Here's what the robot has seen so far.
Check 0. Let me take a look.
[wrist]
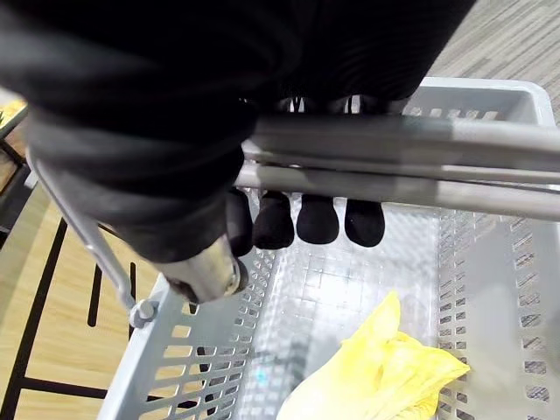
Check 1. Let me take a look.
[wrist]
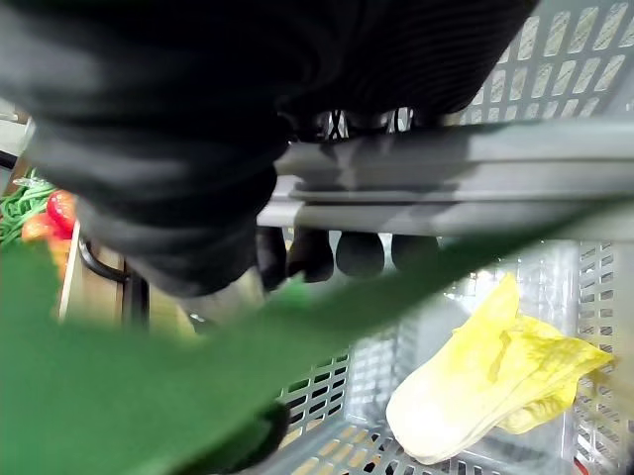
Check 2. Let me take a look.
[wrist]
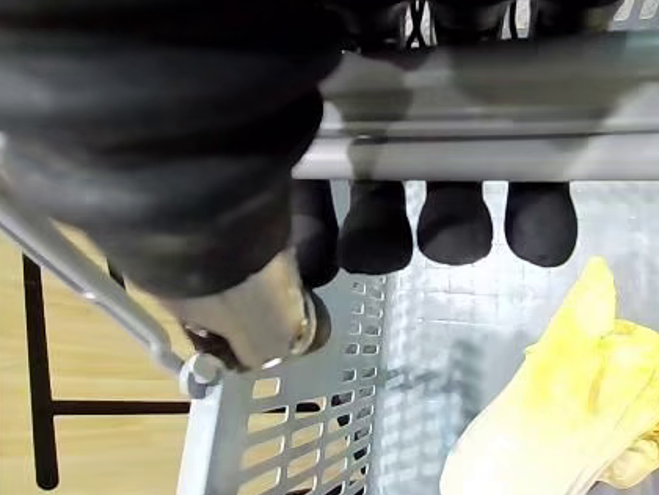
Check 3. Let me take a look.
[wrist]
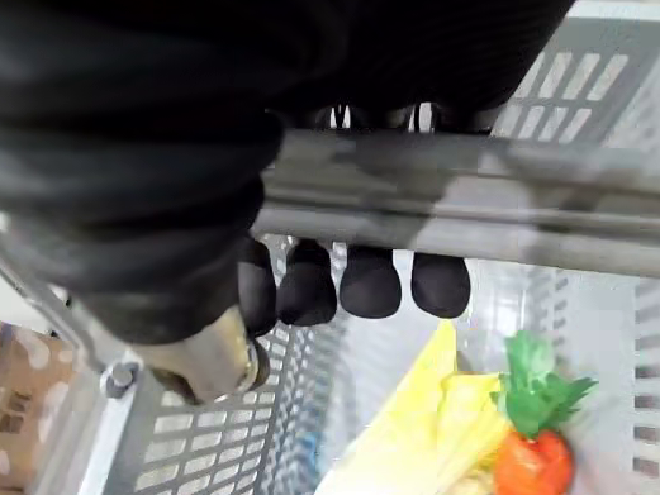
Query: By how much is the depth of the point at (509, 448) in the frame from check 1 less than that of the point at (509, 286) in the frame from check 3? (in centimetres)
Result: 8.8 cm
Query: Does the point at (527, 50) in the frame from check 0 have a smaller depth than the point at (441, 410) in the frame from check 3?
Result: No
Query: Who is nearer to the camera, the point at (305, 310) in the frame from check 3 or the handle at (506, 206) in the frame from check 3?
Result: The handle at (506, 206) in the frame from check 3
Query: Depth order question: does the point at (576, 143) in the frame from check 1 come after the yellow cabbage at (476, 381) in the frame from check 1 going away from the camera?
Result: No
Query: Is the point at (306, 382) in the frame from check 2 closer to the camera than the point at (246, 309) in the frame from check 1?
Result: No
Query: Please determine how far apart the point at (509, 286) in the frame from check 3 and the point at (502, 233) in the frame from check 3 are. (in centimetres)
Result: Around 30.0 cm
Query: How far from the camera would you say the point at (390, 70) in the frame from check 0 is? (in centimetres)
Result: Around 7.1 cm
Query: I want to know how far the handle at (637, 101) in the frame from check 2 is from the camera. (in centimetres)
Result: Around 7.5 cm
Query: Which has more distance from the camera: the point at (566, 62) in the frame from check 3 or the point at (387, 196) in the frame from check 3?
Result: The point at (566, 62) in the frame from check 3
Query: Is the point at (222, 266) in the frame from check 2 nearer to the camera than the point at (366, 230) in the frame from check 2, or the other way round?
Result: The point at (222, 266) in the frame from check 2
